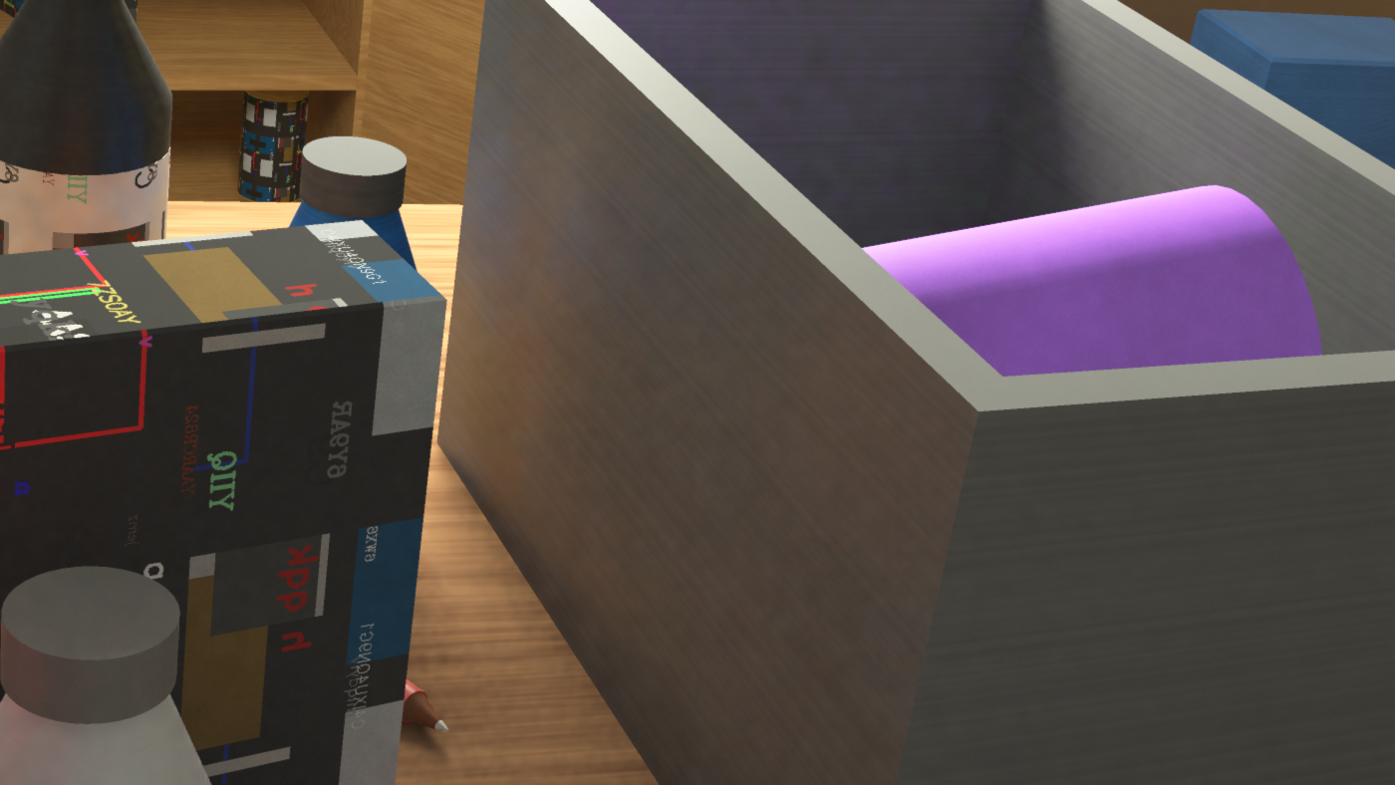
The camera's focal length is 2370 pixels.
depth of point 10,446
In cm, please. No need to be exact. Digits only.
42

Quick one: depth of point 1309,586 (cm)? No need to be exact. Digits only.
54

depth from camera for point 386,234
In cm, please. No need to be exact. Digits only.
69

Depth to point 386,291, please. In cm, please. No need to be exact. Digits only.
46

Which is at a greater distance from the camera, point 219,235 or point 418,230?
point 418,230

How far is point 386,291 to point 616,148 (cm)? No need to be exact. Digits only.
19

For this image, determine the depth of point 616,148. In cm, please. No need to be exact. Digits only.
64

